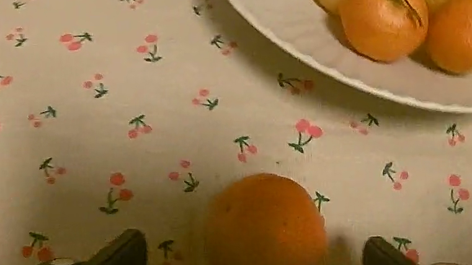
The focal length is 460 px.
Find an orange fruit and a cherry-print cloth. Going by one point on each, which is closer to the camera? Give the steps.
Orange fruit: pixel (265, 230), depth: about 13.2 cm
Cherry-print cloth: pixel (69, 87), depth: about 21.0 cm
Comparison: 13.2 < 21.0
Closer: orange fruit
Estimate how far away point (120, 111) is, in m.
0.206
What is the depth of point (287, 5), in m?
0.210
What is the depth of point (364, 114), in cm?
21.6
